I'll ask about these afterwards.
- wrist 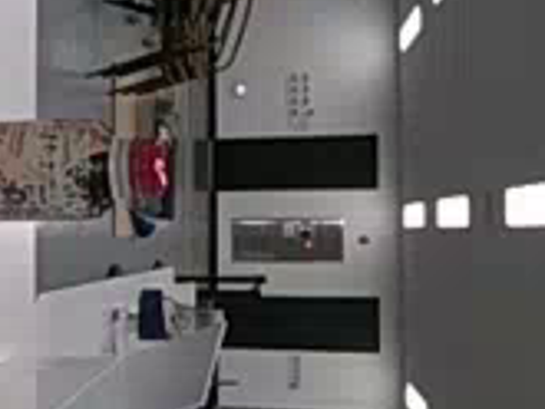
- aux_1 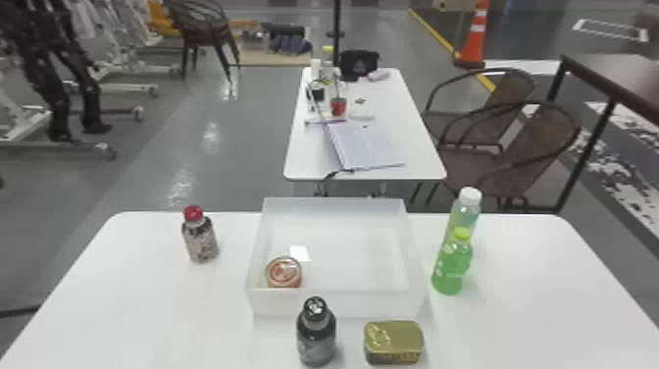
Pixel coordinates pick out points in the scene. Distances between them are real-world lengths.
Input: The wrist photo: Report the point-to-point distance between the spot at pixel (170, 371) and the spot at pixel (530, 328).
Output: 178.6 inches
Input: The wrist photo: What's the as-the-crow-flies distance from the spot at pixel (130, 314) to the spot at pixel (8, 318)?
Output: 38.4 inches
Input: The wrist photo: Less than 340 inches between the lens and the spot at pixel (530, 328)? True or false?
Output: true
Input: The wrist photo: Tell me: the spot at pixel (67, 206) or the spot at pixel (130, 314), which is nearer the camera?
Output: the spot at pixel (67, 206)
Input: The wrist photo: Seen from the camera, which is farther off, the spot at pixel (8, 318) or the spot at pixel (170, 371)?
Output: the spot at pixel (170, 371)
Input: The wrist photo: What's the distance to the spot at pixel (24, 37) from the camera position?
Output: 22.3 inches
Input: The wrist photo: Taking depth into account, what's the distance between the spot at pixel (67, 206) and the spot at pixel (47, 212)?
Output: 0.6 inches
